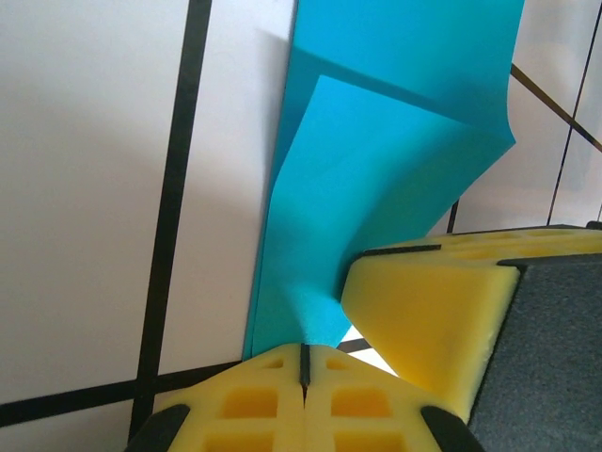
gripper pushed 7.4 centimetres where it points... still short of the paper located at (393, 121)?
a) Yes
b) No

b) No

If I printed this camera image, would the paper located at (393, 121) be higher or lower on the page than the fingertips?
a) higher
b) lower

a) higher

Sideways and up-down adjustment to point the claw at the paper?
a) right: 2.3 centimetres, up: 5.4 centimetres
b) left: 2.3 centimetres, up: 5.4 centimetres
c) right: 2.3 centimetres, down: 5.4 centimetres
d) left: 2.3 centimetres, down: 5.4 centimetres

a) right: 2.3 centimetres, up: 5.4 centimetres

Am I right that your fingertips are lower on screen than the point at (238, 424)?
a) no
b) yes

a) no

